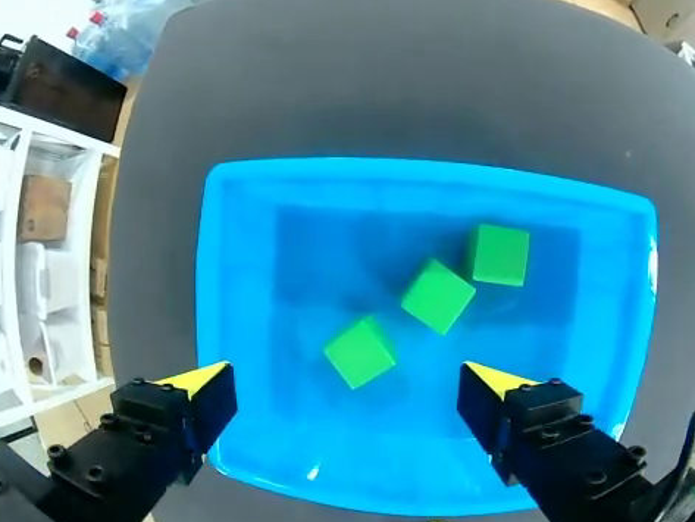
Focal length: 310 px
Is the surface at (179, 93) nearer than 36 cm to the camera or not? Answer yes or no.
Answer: yes
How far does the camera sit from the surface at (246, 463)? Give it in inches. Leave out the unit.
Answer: 5.7
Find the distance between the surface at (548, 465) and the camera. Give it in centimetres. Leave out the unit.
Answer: 4.7
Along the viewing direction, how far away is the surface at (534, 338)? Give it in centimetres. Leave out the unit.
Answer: 17.3
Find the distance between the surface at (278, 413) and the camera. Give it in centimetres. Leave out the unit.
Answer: 19.9
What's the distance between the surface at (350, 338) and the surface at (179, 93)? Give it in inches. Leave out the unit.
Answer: 10.5
